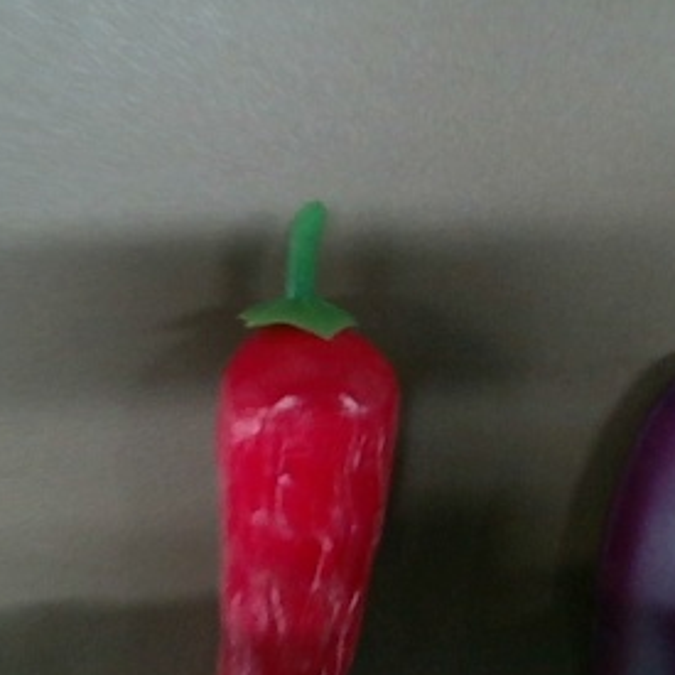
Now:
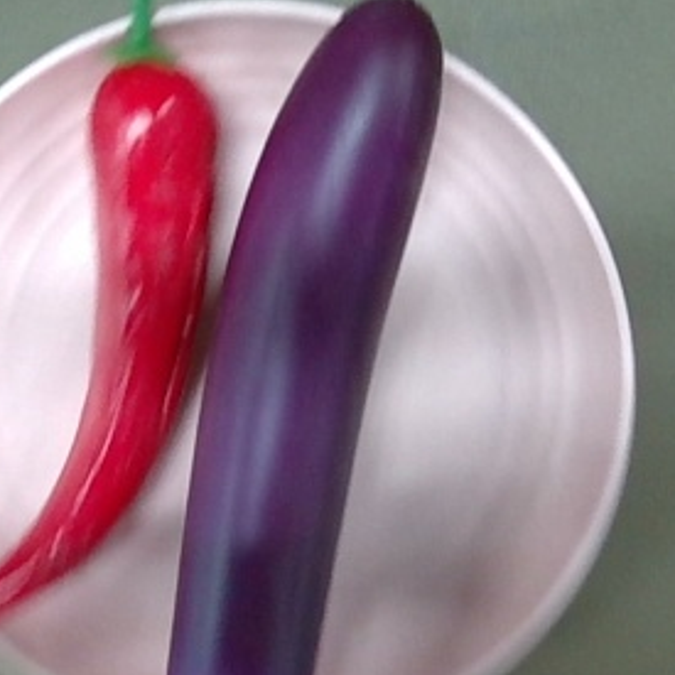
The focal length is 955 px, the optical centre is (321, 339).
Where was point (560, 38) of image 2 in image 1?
out of view
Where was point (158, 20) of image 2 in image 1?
moved
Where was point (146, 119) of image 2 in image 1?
moved
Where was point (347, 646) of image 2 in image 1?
out of view
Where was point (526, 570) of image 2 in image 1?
out of view
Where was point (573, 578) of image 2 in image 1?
out of view
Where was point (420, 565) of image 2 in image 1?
out of view
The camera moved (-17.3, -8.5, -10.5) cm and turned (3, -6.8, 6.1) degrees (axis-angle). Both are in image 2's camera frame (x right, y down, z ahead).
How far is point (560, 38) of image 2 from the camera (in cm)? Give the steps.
Same point in image 1: out of view, so can't triangulate
Depth ≈ 25.6 cm
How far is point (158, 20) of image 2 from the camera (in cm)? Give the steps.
Same point in image 1: it moved, so can't triangulate
Depth ≈ 23.3 cm
